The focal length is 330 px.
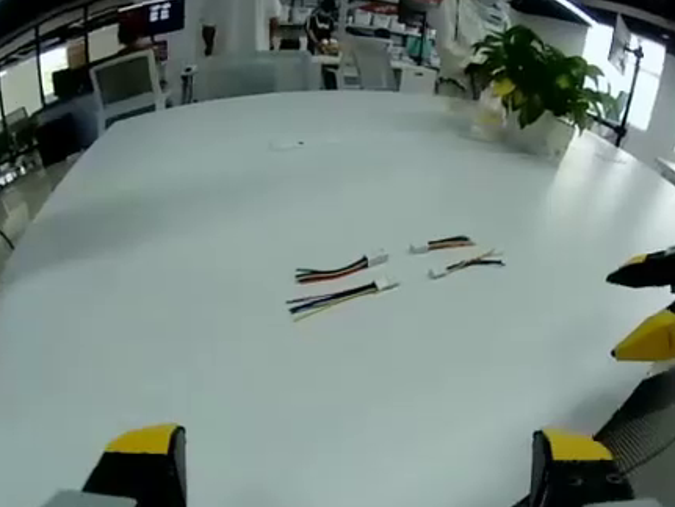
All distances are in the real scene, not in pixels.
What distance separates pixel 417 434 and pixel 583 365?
0.560 feet

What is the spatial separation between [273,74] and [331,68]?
189.7 cm

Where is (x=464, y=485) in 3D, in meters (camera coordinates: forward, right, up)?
(0.150, 0.074, -0.138)

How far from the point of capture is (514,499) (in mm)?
137

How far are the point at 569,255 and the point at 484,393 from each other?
26.7 centimetres

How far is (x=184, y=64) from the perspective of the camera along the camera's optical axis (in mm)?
2723

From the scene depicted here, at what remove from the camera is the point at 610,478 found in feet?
0.172

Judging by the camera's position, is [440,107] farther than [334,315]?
Yes

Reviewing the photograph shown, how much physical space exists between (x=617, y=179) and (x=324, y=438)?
3.499 ft

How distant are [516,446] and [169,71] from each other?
370.6 cm

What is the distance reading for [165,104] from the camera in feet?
6.008

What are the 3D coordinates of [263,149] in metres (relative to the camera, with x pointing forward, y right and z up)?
(0.569, -0.135, 0.189)

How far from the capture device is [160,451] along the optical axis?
7.6 centimetres

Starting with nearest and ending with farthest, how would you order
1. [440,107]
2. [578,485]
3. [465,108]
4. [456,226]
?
[578,485], [456,226], [465,108], [440,107]

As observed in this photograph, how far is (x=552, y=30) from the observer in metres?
4.047

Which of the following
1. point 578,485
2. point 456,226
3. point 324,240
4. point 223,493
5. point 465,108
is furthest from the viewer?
point 465,108

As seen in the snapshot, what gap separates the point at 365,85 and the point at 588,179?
1.796 m

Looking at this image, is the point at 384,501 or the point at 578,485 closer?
the point at 578,485

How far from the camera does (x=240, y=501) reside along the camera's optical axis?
0.466 ft

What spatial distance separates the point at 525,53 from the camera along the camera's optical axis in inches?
22.66

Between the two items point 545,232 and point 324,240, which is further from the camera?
point 545,232

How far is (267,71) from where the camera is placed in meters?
1.194

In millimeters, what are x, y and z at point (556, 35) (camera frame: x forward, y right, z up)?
(4000, 3813, 4122)
